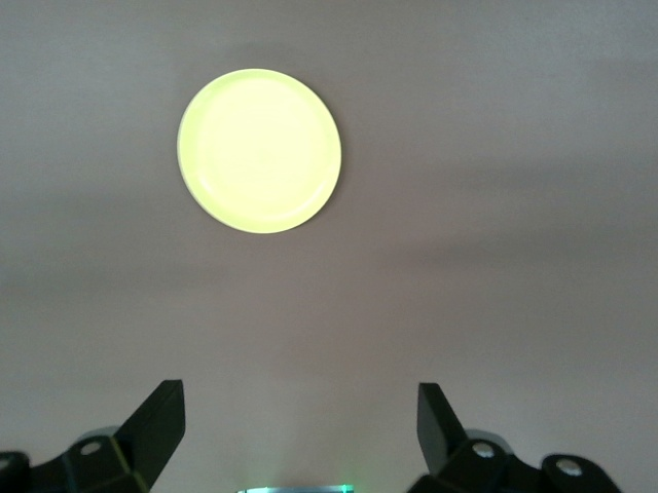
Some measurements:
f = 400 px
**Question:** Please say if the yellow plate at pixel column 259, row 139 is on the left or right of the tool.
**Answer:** left

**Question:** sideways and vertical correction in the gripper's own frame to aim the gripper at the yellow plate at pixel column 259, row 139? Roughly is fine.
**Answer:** left by 3 in, up by 6 in

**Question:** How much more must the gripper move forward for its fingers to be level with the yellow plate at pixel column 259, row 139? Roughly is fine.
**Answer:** 13 in

